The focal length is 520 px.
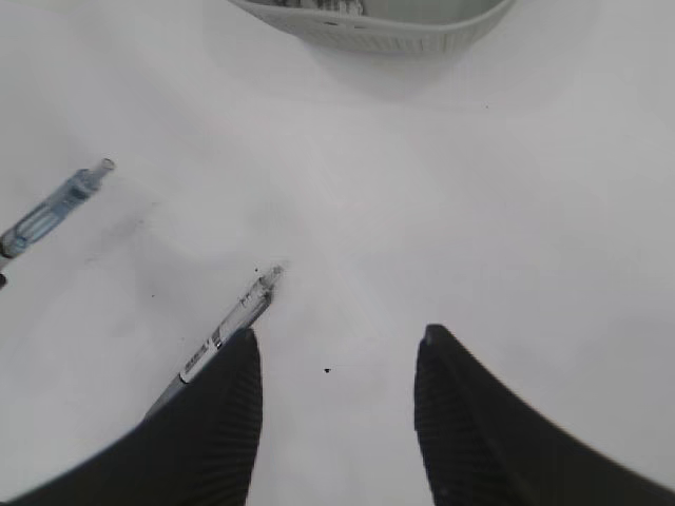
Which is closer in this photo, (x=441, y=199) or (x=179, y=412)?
(x=179, y=412)

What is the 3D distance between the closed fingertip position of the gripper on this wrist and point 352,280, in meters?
0.197

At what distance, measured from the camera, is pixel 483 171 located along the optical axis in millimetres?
297

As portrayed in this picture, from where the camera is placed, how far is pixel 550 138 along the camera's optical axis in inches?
11.38

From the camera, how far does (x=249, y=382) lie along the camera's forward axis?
0.104 m

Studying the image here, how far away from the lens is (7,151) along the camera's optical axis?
1.179 ft

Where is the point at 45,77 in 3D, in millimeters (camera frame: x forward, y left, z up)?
(350, 197, 104)

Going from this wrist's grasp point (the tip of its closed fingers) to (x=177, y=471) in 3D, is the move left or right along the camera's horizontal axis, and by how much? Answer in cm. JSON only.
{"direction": "left", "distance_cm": 1.9}

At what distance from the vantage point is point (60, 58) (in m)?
0.346

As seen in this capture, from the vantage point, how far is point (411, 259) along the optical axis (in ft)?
1.015

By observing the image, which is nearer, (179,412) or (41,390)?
(179,412)

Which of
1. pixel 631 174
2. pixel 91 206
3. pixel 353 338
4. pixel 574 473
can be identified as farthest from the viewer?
pixel 91 206

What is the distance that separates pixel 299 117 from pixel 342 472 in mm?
224

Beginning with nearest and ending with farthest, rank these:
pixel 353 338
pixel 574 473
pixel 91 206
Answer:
pixel 574 473 < pixel 353 338 < pixel 91 206

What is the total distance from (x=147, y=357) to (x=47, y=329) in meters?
0.077

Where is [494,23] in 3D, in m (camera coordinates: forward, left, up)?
(0.230, -0.068, 0.092)

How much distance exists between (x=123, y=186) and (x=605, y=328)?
30.7cm

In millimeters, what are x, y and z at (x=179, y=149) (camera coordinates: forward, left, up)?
(334, 103, 54)

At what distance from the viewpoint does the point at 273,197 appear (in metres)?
0.324

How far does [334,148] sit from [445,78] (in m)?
0.075

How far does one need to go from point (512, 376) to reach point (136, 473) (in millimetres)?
274

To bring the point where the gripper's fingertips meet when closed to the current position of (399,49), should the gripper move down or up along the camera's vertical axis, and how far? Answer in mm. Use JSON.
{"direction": "up", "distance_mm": 117}

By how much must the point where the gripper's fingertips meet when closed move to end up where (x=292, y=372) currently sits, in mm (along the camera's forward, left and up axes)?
(209, 29, -63)

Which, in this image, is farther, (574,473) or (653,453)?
(653,453)

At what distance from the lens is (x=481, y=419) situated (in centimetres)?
7.9

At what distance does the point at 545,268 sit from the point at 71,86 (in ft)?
1.054

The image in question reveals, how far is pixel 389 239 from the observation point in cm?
31.1
